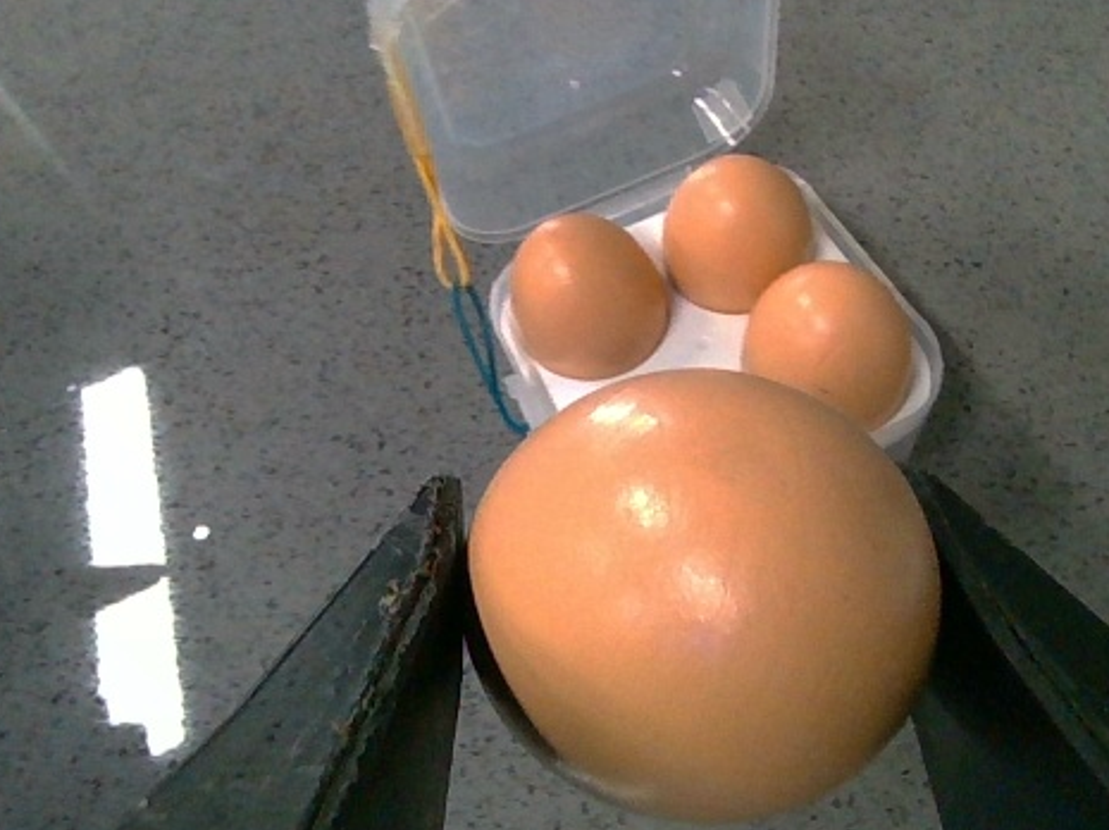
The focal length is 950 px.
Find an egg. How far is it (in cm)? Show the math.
Pixel: (699, 590)
Opposite edges: (569, 409), (853, 774)
Size in pixels = √((853 - 569)² + (774 - 409)²) = 462 px
Actual size ≈ 3.8 cm
Depth = focal length · actual size / size in pixels = 950 · 3.8 / 462 = 7.8 cm
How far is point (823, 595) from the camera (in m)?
0.074
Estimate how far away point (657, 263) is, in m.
0.271
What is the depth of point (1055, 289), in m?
0.286
